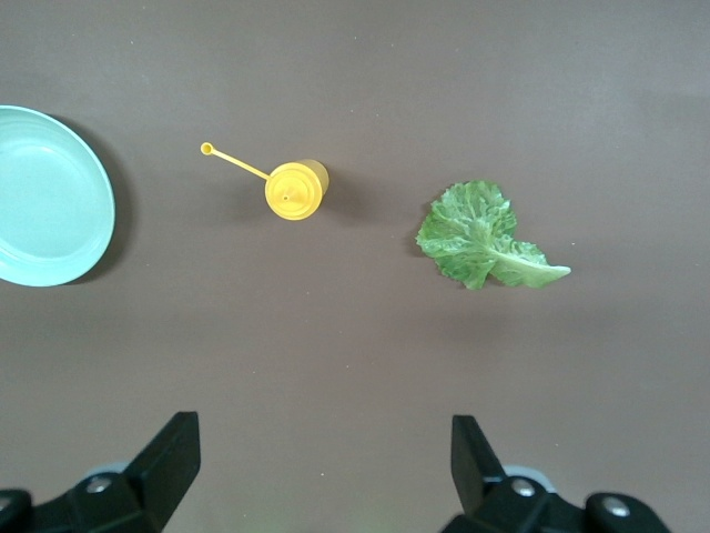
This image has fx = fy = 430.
Is it more than 20 centimetres from the camera to point (412, 28)? Answer yes or no. yes
Of point (428, 484) and the yellow squeeze bottle near (292, 188), which sits deeper in the scene? Point (428, 484) is the farther one.
At what distance from the camera does point (612, 491) appear? It's about 60.9 centimetres away.
Which one is farther, camera-wise: point (541, 463) or the green lettuce leaf near (484, 238)? Farther: point (541, 463)
From where the camera is, is point (519, 494) the more distant one compared to the mint-green plate near (43, 198)? Answer yes or no. no
Is it point (196, 104) or point (639, 366) that's closer to the camera? It looks like point (196, 104) is nearer.
distance the green lettuce leaf near (484, 238) and the mint-green plate near (43, 198) It's about 50.7 centimetres.
